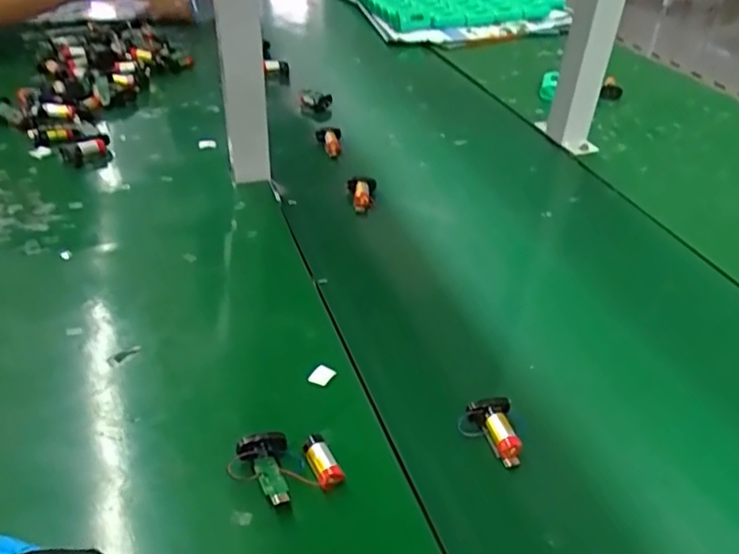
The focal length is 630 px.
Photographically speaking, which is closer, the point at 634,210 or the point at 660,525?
the point at 660,525

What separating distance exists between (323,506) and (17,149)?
550mm

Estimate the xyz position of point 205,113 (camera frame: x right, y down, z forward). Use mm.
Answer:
(-223, -222, 856)

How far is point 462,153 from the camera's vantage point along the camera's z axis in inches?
33.17

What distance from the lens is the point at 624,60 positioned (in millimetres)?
1103

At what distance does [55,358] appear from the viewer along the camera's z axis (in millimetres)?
482

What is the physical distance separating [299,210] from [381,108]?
295 millimetres

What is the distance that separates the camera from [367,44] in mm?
1162

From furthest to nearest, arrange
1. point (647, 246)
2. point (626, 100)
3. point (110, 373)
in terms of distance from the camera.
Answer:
point (626, 100), point (647, 246), point (110, 373)

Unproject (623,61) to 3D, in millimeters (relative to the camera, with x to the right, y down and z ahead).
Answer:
(446, -378, 1104)

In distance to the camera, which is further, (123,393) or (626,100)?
(626,100)

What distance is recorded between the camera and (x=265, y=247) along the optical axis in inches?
25.53

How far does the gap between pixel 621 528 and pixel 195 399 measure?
1.009 feet

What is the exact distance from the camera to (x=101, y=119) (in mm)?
829

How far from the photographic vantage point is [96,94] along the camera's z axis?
2.724 ft

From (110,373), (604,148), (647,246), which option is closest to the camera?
(110,373)

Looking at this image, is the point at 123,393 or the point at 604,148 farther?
the point at 604,148

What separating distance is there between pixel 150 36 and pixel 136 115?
0.765 feet

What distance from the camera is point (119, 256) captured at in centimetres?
60.0

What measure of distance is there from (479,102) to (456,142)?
14.5cm

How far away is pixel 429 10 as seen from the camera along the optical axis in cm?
129.4

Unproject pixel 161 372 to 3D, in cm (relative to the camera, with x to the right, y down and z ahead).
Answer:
(-15.8, 7.2, 47.8)

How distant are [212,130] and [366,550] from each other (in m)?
0.557
